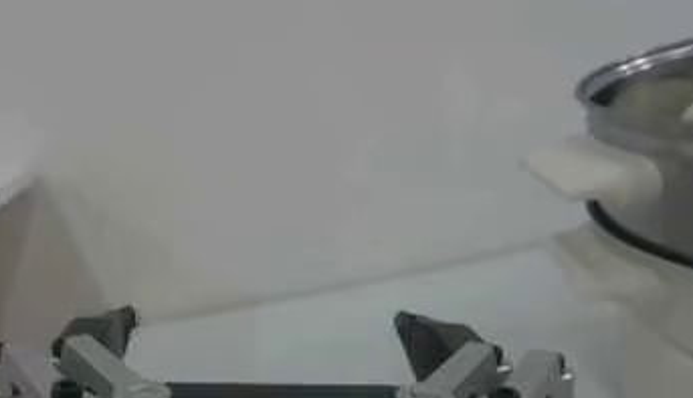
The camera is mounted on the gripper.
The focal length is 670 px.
Input: At what distance from the camera does the surface at (556, 196) appear?
a: 153.3 centimetres
b: 71.2 centimetres
Output: b: 71.2 centimetres
Input: Estimate, in the real 3D scene, the distance from the surface at (582, 267) to the surface at (7, 215).
a: 55.4 centimetres
b: 25.6 centimetres
Output: a: 55.4 centimetres
Input: From where this photo was taken, how far away is the surface at (7, 215)?
a: 30.8 centimetres
b: 66.2 centimetres
Output: b: 66.2 centimetres
Input: Now determine: the surface at (582, 267) or the surface at (114, 47), which is farther from the camera?
a: the surface at (582, 267)
b: the surface at (114, 47)
Output: b: the surface at (114, 47)
Input: depth from camera for the surface at (287, 41)
a: 102.5 centimetres
b: 41.6 centimetres
c: 160.9 centimetres
d: 65.3 centimetres
Output: d: 65.3 centimetres
Input: Can you tell how far the surface at (223, 330) is from the camera?
a: 65.6 centimetres
b: 93.4 centimetres
Output: a: 65.6 centimetres
Input: distance from camera to the surface at (13, 259)?
a: 97.0 centimetres
b: 67.4 centimetres
Output: b: 67.4 centimetres
